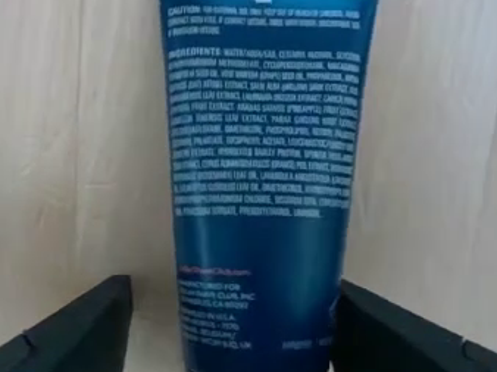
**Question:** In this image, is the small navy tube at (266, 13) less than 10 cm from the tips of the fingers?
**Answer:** yes

